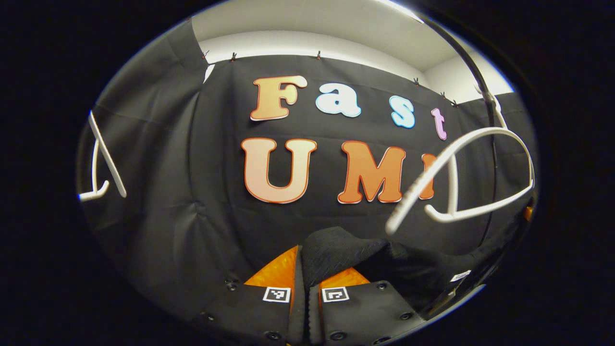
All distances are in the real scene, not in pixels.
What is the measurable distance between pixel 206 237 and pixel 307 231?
524mm

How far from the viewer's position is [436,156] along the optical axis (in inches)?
27.90

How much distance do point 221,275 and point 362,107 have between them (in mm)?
1288

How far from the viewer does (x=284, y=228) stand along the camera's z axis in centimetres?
69.1

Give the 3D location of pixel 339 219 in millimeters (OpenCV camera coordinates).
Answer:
(155, 241, 685)

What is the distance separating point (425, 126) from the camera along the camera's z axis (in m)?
0.718

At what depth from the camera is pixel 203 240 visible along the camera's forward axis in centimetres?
57.5

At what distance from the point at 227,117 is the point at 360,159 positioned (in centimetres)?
70.2

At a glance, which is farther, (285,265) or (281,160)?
(281,160)

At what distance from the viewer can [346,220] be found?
685 mm

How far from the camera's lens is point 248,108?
65.4 centimetres

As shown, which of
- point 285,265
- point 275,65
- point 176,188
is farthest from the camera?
point 275,65

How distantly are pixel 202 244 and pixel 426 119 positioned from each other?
1.550m

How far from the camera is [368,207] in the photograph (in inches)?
26.69

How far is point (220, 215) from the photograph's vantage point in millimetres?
670

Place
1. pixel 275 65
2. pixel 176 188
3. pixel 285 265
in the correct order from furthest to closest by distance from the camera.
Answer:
pixel 275 65
pixel 176 188
pixel 285 265

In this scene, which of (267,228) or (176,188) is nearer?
(176,188)

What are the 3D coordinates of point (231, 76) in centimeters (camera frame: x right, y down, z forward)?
(-44.1, -65.4, 64.2)

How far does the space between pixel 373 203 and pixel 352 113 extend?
50.9 centimetres

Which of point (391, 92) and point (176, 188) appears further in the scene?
point (391, 92)

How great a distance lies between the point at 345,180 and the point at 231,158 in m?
0.556

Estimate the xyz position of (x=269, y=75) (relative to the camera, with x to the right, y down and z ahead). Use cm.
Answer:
(-20.7, -61.8, 65.9)

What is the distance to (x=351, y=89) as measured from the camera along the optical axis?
2.251 feet
